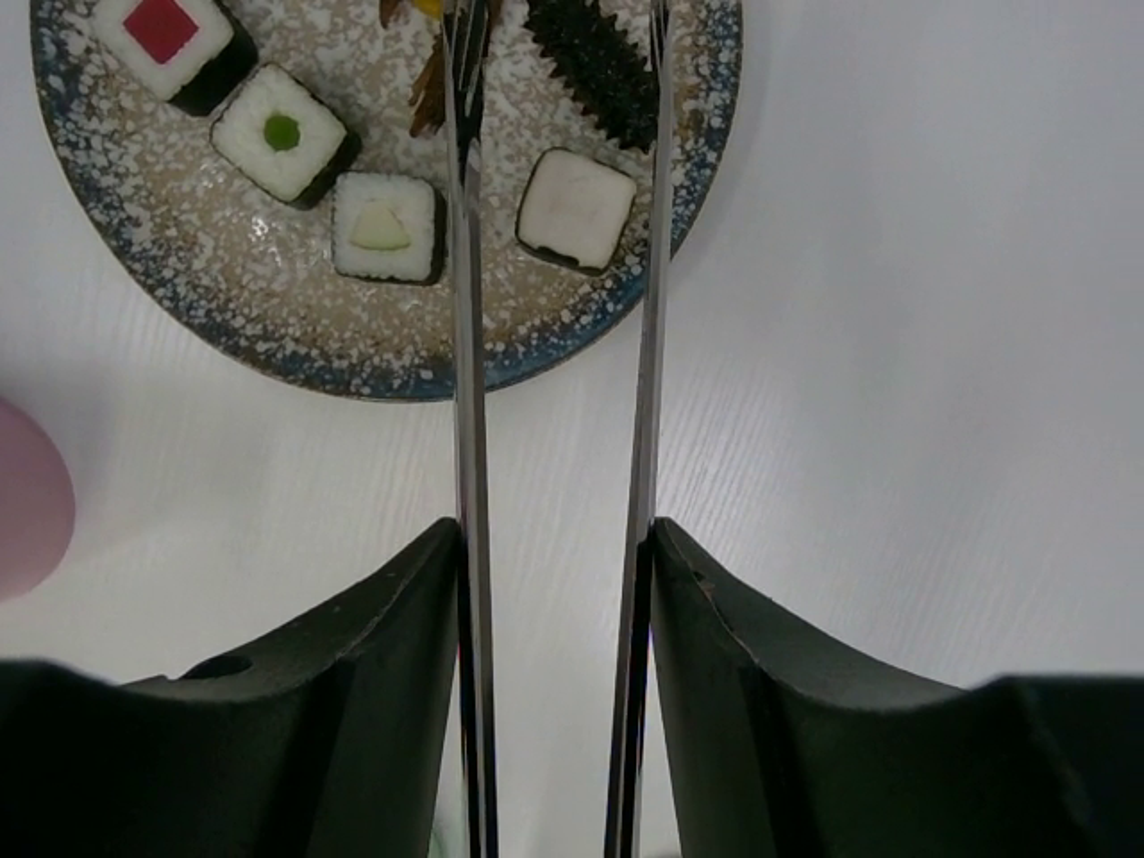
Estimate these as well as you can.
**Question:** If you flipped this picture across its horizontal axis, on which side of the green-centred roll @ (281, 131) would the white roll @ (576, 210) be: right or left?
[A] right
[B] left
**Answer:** [A]

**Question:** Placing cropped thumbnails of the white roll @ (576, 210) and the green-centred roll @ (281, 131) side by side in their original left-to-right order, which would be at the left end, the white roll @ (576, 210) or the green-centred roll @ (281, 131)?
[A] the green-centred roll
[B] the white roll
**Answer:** [A]

